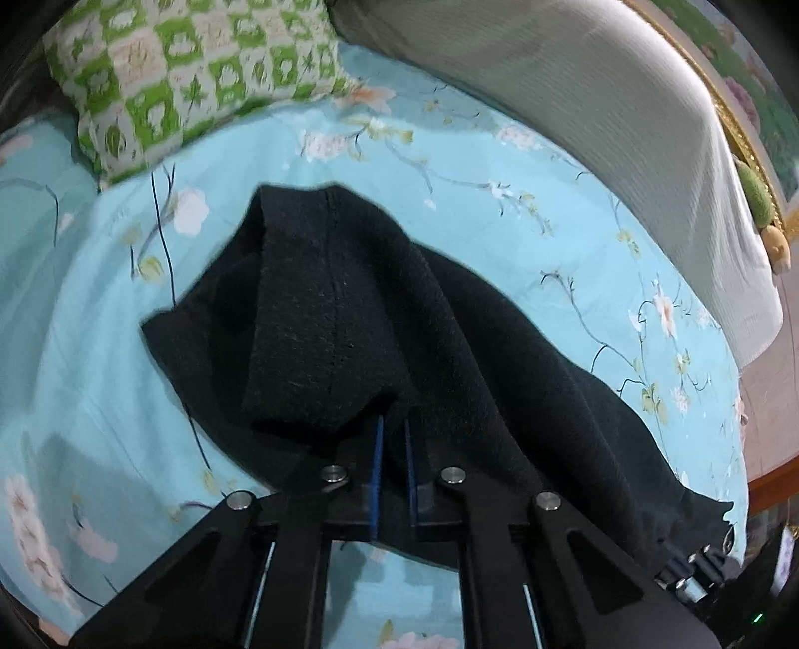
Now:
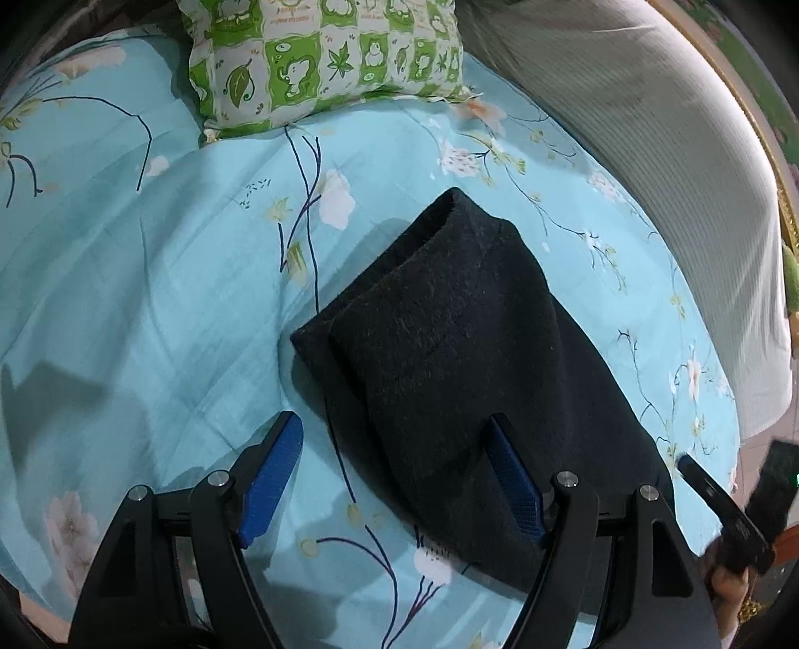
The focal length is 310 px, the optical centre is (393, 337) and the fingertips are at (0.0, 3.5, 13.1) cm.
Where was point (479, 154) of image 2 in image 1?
[351, 134]
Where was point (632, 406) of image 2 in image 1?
[571, 354]
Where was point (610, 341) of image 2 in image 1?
[530, 284]
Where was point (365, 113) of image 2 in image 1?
[231, 129]
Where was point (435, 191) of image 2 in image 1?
[288, 179]
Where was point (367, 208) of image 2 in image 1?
[220, 211]
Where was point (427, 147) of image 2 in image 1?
[284, 141]
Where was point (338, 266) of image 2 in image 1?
[193, 264]
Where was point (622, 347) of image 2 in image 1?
[550, 289]
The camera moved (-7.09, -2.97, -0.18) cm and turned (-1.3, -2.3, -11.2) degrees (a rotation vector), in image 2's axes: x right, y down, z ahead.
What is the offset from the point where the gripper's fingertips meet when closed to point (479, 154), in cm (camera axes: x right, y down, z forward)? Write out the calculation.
In image 1: (351, 134)
Lens distortion: too large to triangulate
Depth ≈ 24.7 cm
Right of the camera ≈ 8.2 cm
Down from the camera ≈ -17.3 cm
Offset = (right, down, depth) - fingertips = (8.2, -17.3, 24.7) - (0.0, 3.5, 13.1) = (8.2, -20.8, 11.6) cm
Between the fingers? no
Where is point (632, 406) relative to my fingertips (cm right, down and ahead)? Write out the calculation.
In image 1: (571, 354)
Lens distortion: too large to triangulate
Depth ≈ 23.7 cm
Right of the camera ≈ 24.2 cm
Down from the camera ≈ 7.0 cm
Offset = (right, down, depth) - fingertips = (24.2, 7.0, 23.7) - (0.0, 3.5, 13.1) = (24.2, 3.5, 10.6) cm
Between the fingers? no
